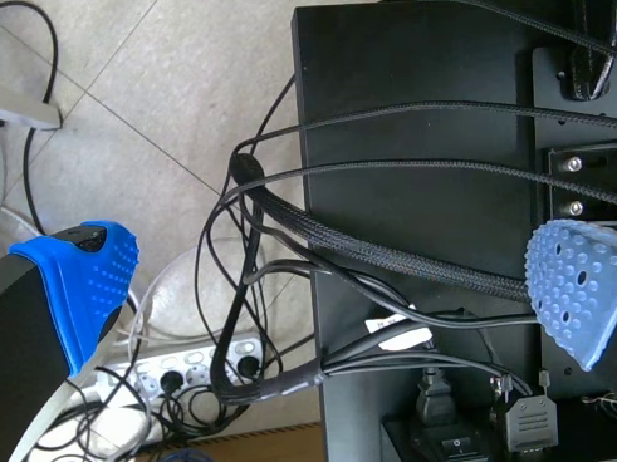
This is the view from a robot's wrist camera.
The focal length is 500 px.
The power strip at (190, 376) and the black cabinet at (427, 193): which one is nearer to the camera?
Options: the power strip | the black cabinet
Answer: the black cabinet
